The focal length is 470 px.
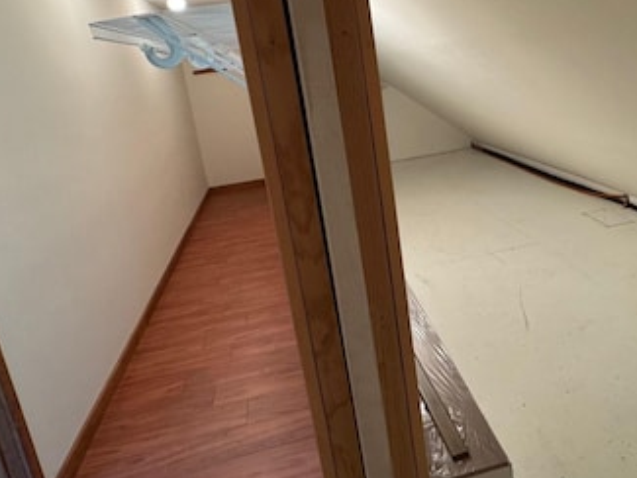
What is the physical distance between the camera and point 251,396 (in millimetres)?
2363

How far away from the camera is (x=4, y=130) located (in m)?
1.97

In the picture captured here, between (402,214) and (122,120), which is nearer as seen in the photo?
(122,120)

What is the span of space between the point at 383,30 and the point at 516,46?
64.1 inches

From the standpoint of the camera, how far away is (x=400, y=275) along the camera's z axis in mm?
619

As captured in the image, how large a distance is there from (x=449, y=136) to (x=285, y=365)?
14.5 ft

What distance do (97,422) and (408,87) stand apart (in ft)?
14.0

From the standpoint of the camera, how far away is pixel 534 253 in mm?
2942

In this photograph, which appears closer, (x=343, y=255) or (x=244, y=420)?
(x=343, y=255)

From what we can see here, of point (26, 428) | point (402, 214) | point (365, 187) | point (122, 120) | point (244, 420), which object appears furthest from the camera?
point (402, 214)

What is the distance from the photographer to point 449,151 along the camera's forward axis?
595 centimetres

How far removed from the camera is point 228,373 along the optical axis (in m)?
2.57

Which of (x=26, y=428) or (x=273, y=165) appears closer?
(x=273, y=165)

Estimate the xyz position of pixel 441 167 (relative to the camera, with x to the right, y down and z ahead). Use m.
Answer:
(1.52, -0.89, 5.33)

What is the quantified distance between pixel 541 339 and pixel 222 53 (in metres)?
1.87

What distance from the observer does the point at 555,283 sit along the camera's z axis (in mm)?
2573

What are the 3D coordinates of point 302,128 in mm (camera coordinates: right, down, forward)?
(-13, -141, 570)

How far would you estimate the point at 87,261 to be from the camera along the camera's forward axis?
8.28 feet

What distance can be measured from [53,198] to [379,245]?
2.06m

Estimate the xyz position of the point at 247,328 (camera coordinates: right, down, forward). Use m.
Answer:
(-0.36, 0.48, 2.94)

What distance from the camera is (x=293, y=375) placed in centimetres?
241

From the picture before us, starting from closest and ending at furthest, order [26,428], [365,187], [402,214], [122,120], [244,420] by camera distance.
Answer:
[365,187] → [26,428] → [244,420] → [122,120] → [402,214]

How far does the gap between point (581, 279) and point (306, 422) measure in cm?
171
